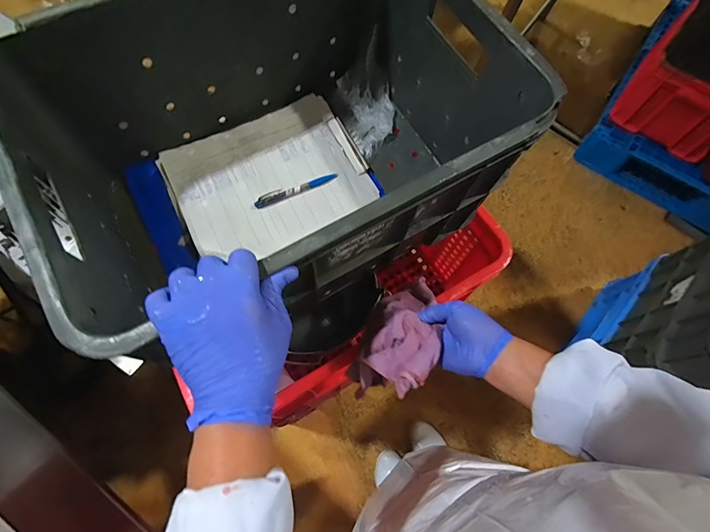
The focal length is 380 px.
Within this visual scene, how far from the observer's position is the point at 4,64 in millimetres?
371

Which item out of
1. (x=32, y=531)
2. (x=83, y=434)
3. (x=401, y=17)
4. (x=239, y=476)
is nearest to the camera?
(x=239, y=476)

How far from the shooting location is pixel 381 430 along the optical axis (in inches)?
45.41

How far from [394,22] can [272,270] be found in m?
0.463

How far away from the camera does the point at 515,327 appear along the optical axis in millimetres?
1291

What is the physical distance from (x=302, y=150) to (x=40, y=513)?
597 mm

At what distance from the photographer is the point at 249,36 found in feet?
1.670

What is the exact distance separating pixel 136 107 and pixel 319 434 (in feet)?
3.146

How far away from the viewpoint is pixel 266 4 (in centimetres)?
48.6

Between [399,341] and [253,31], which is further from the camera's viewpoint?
[253,31]

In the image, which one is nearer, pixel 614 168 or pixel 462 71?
pixel 462 71

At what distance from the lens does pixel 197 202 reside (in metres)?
0.569

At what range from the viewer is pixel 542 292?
4.065 feet

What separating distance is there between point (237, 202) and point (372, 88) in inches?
12.09

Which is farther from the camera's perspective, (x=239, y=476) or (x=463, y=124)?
(x=463, y=124)

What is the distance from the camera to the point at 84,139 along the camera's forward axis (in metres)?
0.494

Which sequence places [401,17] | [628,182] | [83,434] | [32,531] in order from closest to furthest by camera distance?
[32,531] → [401,17] → [83,434] → [628,182]

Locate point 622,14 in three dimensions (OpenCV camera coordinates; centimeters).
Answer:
(139.2, -131.1, 202.3)

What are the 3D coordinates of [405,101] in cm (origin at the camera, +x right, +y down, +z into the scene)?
(8.3, -27.4, 64.3)

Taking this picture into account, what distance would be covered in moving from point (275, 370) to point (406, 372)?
0.594 feet

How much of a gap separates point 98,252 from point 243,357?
25.3 cm

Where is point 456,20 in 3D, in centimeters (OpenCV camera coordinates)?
(12.4, -29.9, 47.1)

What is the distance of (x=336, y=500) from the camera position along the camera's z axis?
108.4 cm
